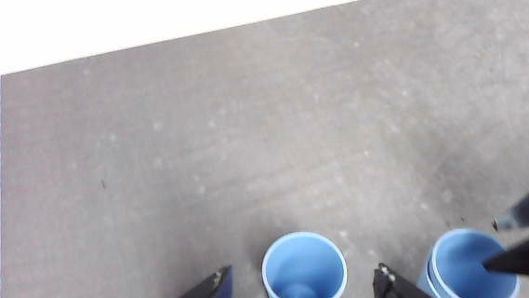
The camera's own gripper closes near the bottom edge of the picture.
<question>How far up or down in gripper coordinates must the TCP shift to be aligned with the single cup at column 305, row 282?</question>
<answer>Shift 20.6 cm down.</answer>
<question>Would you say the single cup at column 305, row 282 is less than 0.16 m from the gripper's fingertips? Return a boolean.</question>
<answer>False</answer>
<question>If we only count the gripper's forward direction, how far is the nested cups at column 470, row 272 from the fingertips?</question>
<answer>The nested cups at column 470, row 272 is 29.4 cm ahead.</answer>
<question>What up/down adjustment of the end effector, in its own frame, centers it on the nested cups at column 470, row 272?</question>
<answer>You'd move 16.9 cm down.</answer>
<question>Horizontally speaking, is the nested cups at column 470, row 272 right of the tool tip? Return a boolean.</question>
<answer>True</answer>
